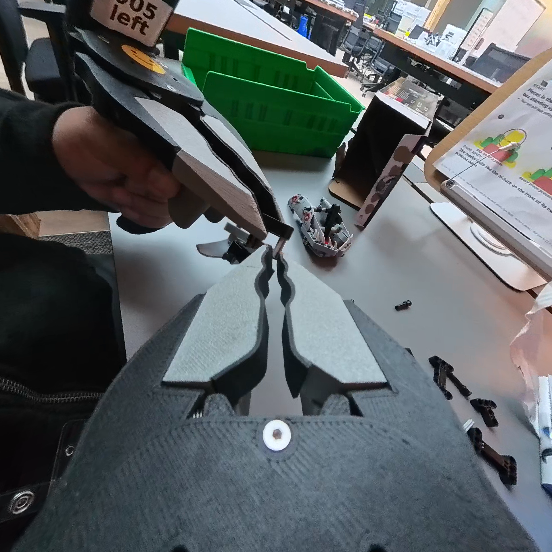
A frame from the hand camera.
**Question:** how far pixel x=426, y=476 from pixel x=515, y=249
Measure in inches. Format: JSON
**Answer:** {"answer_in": 17.7}

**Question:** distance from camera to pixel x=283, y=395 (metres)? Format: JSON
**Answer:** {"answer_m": 0.196}

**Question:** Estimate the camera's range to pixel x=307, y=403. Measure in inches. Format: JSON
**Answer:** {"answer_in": 7.7}

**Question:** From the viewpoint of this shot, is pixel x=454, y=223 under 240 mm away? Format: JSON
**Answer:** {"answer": false}

